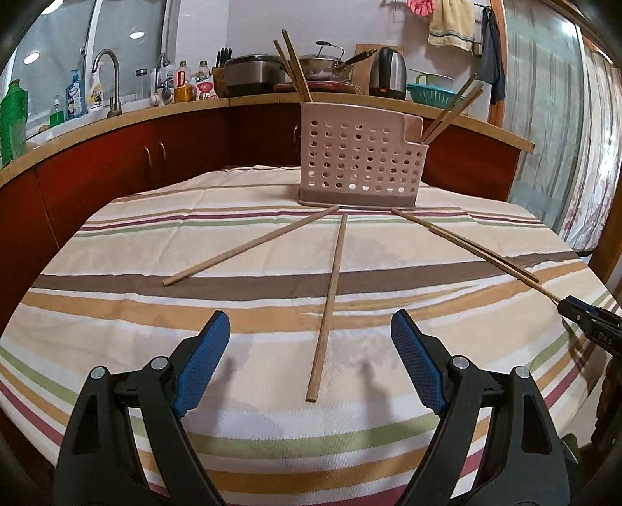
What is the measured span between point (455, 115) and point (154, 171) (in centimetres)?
79.2

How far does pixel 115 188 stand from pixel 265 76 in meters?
0.80

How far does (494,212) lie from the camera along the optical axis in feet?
1.28

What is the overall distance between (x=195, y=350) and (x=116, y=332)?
133 mm

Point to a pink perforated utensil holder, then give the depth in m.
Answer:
(357,156), 0.297 m

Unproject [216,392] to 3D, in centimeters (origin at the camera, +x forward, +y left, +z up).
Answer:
(12.0, 5.8, -8.6)

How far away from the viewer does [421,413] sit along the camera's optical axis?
111 mm

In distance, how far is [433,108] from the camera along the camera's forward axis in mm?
543

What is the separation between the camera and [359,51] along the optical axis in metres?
0.92

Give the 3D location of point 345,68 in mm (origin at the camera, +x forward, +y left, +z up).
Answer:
(774, -138, 756)

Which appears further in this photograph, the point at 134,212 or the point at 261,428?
the point at 134,212

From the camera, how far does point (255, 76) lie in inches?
33.29

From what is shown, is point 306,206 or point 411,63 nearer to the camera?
point 306,206

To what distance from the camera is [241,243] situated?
0.25 meters

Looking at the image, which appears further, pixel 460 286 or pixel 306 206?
pixel 306 206

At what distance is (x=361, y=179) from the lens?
1.027 ft

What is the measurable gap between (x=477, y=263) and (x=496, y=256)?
0.133ft

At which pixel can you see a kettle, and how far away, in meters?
[386, 74], 0.656 meters

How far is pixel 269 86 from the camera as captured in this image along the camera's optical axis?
0.91 m
